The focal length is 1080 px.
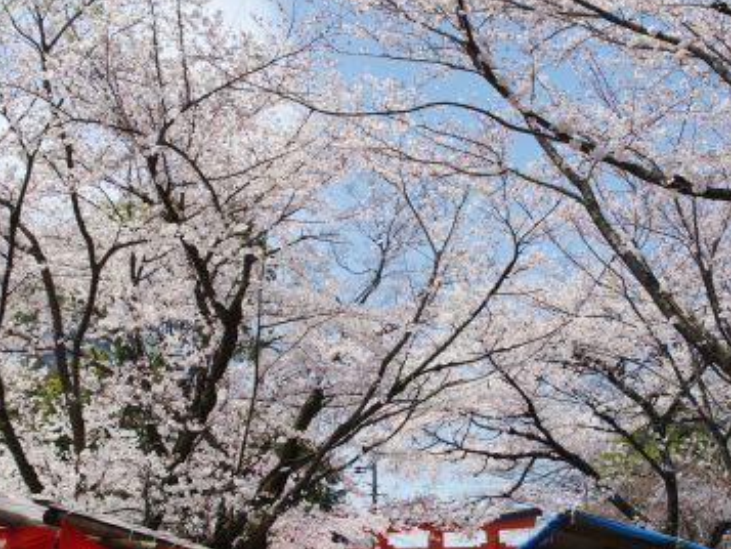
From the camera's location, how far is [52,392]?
19536 millimetres

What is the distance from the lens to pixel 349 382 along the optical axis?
16.3 meters

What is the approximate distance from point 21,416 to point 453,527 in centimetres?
903

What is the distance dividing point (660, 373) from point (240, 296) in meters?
8.54

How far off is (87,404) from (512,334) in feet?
21.5

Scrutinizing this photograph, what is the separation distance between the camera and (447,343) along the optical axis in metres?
13.2

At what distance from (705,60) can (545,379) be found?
12.6m

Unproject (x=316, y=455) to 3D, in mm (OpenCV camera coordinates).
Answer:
(-603, 2219, 13479)

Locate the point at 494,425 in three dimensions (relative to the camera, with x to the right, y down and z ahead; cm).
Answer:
(253, 294, 2149)

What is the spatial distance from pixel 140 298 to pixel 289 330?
285 cm

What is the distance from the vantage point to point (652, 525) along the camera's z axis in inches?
935

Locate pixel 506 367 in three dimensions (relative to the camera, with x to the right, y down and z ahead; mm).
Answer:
(2289, 1503, 17681)

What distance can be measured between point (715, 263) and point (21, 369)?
10.9 m

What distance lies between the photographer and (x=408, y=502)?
74.4 feet

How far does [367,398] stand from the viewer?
12.7 m

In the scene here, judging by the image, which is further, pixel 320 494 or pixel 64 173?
pixel 320 494

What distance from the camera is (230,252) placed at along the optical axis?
1385 centimetres

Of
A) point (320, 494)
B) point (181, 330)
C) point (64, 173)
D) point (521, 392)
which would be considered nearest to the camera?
point (64, 173)

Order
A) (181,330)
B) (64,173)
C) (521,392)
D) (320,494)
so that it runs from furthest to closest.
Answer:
(320,494)
(521,392)
(181,330)
(64,173)

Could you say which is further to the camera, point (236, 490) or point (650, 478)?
point (650, 478)

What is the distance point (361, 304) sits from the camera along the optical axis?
55.0 ft

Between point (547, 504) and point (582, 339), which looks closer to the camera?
point (582, 339)

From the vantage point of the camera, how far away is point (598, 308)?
18.0m
